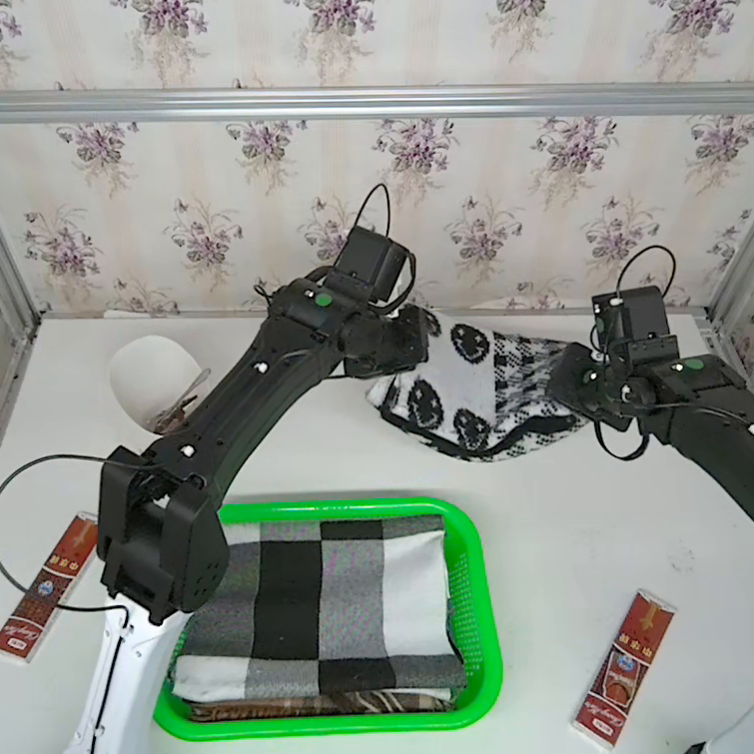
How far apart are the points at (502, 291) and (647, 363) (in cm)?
57.4
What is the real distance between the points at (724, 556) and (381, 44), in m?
0.80
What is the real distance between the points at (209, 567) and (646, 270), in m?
0.96
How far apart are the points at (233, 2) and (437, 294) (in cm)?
55.6
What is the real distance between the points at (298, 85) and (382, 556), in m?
0.62
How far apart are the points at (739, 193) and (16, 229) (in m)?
1.11
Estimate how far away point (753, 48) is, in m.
0.94
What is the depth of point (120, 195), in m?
1.10
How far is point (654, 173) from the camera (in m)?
1.08
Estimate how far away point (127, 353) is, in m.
0.94
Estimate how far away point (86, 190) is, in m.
1.09
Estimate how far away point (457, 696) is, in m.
0.79
